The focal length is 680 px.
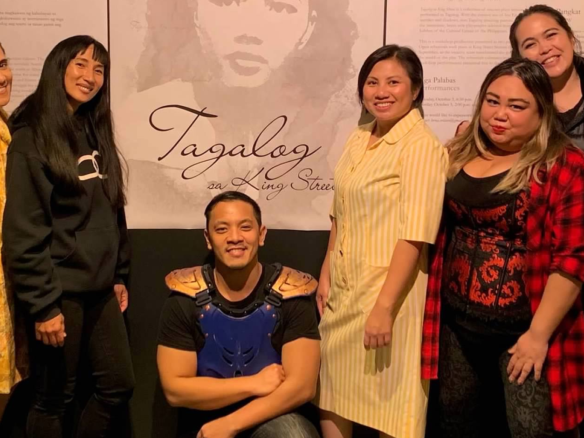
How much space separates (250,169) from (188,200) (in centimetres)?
27

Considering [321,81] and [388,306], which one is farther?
[321,81]

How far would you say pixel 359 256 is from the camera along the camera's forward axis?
7.52 ft

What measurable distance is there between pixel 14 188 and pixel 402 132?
4.19ft

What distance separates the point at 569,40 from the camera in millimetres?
2320

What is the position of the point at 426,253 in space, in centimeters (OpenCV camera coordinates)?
(44, 11, 228)

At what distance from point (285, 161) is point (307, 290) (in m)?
0.60

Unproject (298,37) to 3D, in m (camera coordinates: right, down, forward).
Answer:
(0.02, -0.69, 2.55)

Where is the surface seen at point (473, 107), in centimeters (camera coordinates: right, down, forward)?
(70, -43, 264)

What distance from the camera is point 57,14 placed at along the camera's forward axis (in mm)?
2500

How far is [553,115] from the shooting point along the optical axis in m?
2.07

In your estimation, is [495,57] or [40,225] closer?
[40,225]

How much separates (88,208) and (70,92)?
404 millimetres

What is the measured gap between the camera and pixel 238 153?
2.62 m

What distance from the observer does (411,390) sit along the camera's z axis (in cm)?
230

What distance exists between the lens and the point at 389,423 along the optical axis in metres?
2.32

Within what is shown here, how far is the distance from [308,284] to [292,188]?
19.7 inches

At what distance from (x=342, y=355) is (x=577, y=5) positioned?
1593mm

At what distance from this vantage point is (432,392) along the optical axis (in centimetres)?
270

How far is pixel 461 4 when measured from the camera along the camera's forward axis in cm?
257
